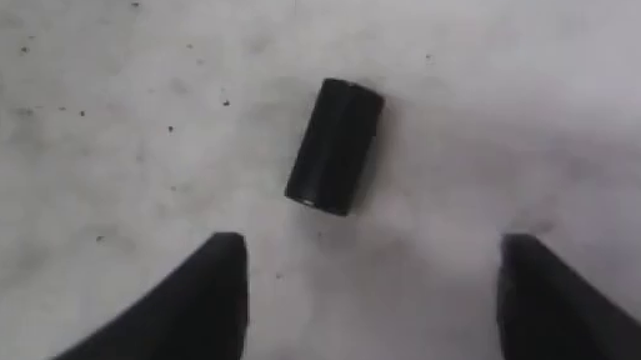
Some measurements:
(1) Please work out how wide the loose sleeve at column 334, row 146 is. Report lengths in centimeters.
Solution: 1.8 centimeters
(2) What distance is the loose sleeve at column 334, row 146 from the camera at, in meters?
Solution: 0.162 meters
